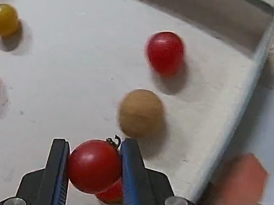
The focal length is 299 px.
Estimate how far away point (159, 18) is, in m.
0.18
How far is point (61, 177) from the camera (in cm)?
9.6
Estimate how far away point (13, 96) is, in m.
0.19
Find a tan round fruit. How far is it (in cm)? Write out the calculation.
Position in the image: (140, 113)
Opposite edges: (140, 140), (142, 89)
Size in pixels = sqrt((142 - 140)^2 + (140 - 89)^2) = 51 px
Real size: about 2.6 cm
Distance from the camera = focal length * real size / size in pixels = 299 * 2.6 / 51 = 15.2 cm
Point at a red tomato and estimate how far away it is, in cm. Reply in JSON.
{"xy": [95, 166], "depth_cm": 10.8}
